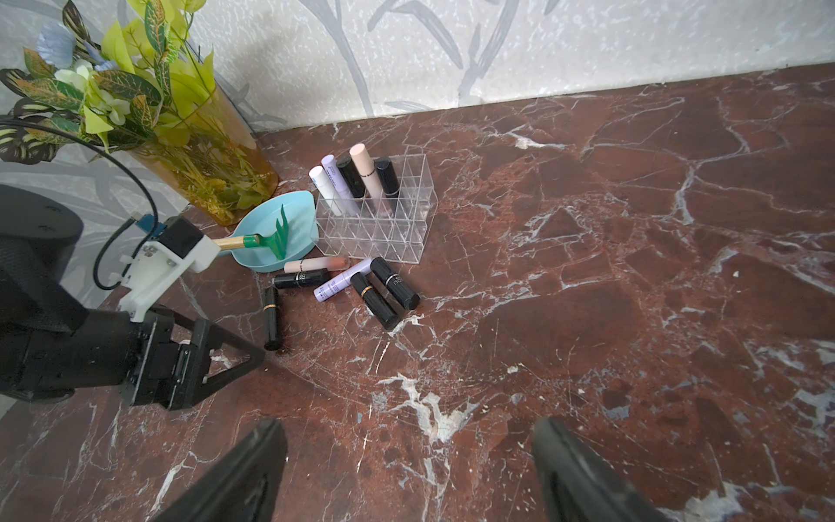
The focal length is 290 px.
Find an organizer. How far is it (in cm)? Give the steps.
Position in the image: (389, 234)
Edge pixels: (317, 201), (435, 210)
Span in the image = sqrt((435 - 317)^2 + (210 - 201)^2) = 118 px
Actual span: about 16.0 cm
Distance = focal length * actual span / span in the image = 290 * 16.0 / 118 = 39.3 cm
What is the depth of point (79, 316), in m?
0.22
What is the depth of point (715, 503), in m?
0.18
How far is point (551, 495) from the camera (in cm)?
8.8
